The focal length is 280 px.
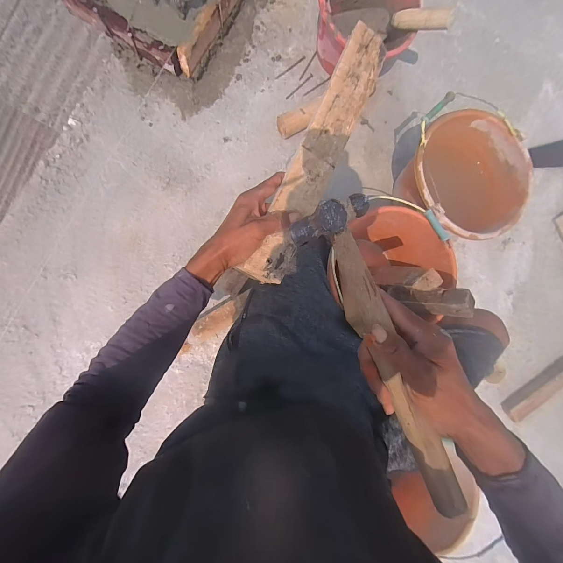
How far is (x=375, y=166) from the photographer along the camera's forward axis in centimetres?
81.5

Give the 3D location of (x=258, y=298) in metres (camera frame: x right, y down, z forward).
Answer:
(-0.043, 0.031, 0.525)

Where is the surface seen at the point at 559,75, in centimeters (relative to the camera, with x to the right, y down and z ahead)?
(90.2, -66.9, 90.6)

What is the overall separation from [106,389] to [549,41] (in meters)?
1.52

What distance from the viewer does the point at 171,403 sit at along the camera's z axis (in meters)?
0.73

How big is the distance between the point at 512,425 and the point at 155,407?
3.513ft

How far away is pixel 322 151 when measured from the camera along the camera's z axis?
375 mm

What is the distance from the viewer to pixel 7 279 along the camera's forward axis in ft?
2.16

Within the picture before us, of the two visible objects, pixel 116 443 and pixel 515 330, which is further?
pixel 515 330

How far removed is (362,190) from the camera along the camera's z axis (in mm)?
845

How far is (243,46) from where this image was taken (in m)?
0.73

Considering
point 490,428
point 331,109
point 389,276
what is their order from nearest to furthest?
point 490,428
point 331,109
point 389,276

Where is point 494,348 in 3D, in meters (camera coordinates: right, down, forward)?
(0.429, 0.135, 0.561)

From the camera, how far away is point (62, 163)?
0.69 m

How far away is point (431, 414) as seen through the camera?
0.768 ft

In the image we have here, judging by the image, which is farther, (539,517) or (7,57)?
(7,57)

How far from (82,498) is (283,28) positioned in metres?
1.02

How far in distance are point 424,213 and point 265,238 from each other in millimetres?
393

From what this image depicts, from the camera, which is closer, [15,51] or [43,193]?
[43,193]

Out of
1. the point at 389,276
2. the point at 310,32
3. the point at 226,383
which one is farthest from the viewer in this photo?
the point at 310,32

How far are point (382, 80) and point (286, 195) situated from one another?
2.268ft

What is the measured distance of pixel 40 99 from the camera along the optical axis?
58.31 inches

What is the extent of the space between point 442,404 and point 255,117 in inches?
31.18
